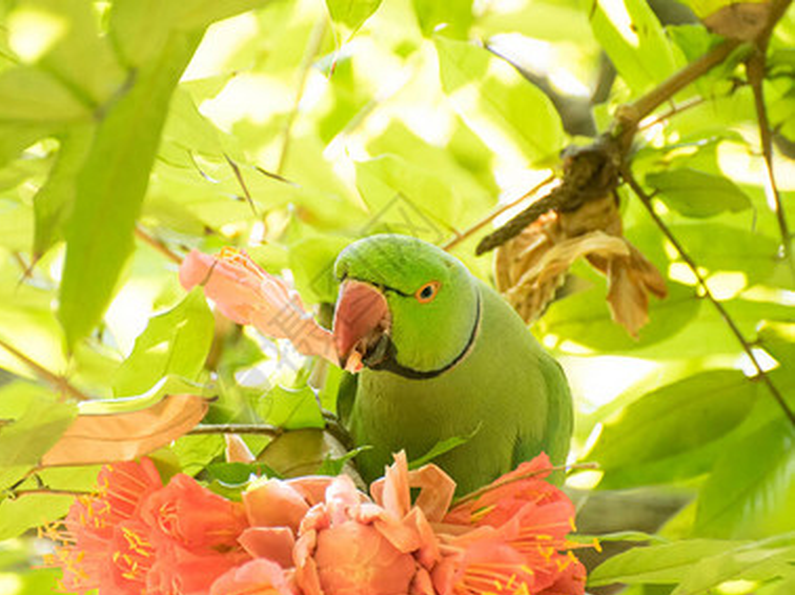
Figure out whether the orange flower at (255, 299) or pixel (74, 257) is nearer the camera.
It's pixel (74, 257).
Guess how far the green leaf at (114, 190) is from the lens. Measure in meters.
That's 0.32 m.
Which one's further back, pixel (747, 165) or the curled dry leaf at (127, 432)?
I think pixel (747, 165).
Looking at this photo, what's the depth of pixel (463, 70)? Measure in meters.
0.60 m.
Judging from the image, how far is the orange flower at (255, 299) from the green leaf at (114, 190)? Measure in meters.
0.14 m
From the camera, how far is pixel (638, 59)? Measure in meters.
0.61 m, roughly.
